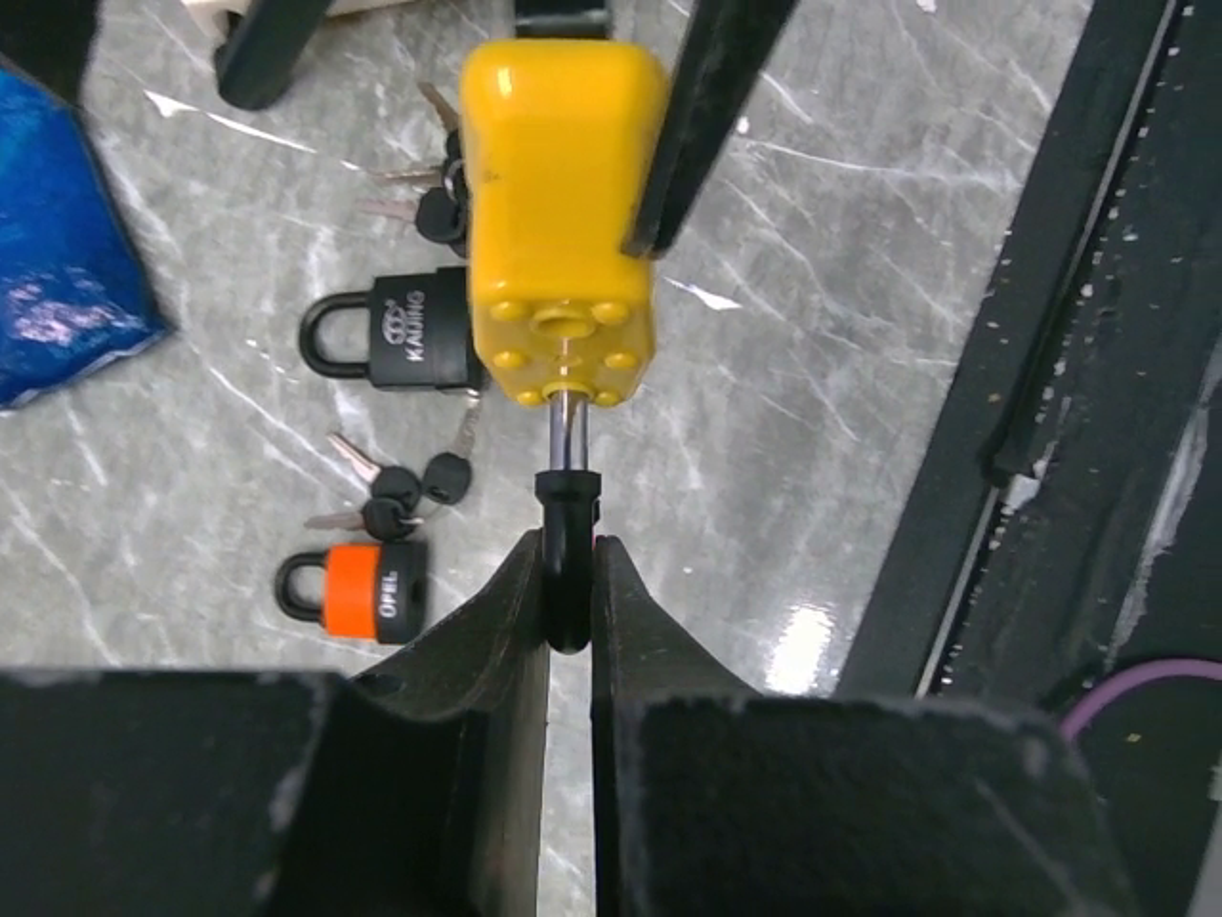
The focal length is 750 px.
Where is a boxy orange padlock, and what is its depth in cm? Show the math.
Location: (375, 583)
Edge pixels: (350, 545), (350, 637)
Span in pixels = 637 - 545 = 92 px
Real span ≈ 4.1 cm
Distance from the camera = focal length * real span / span in pixels = 750 * 4.1 / 92 = 33.4 cm
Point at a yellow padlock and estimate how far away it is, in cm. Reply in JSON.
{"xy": [562, 115], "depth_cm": 9.0}
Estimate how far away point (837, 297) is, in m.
0.35
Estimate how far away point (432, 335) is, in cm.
33.5
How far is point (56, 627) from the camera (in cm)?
36.6
